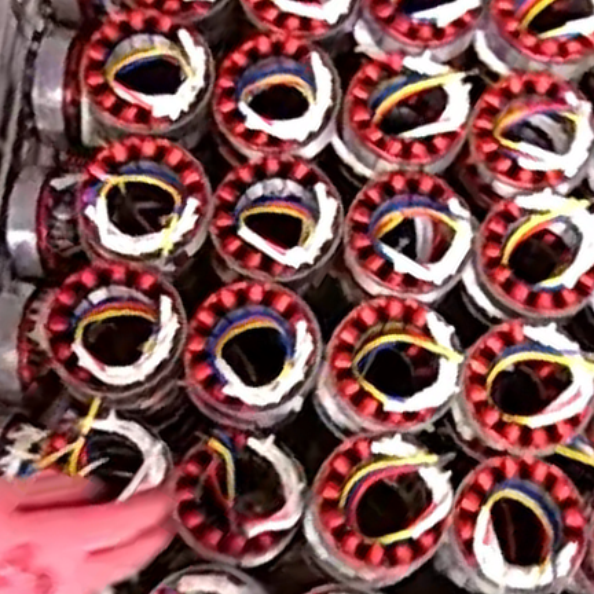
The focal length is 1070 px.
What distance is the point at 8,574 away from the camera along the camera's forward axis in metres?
0.49

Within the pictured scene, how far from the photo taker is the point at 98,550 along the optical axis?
523mm

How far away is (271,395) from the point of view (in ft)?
2.19

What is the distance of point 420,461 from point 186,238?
213 mm

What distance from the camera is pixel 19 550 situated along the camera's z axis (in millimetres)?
491

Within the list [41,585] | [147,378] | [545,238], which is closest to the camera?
[41,585]

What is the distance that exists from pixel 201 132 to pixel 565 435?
33.2 cm

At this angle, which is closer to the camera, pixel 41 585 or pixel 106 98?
pixel 41 585

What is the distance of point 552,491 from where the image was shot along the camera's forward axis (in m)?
0.68

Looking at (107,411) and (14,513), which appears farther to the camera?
(107,411)

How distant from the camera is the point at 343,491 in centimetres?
67.1

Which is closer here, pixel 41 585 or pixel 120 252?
pixel 41 585

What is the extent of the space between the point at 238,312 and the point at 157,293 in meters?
0.05

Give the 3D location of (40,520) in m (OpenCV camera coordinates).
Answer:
(-0.118, 0.103, 0.504)

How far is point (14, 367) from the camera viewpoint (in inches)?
29.28

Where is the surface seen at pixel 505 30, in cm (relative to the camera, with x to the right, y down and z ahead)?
(14.5, -18.6, 73.6)

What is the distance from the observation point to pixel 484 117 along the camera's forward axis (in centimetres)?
74.1

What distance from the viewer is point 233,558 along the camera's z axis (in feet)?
2.29

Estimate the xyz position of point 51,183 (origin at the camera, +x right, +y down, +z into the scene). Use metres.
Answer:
(-0.171, -0.079, 0.758)

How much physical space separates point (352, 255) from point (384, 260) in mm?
23

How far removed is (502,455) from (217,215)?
0.25 m

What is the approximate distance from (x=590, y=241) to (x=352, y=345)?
17.2 cm

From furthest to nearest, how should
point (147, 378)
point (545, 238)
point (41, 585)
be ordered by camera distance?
1. point (545, 238)
2. point (147, 378)
3. point (41, 585)
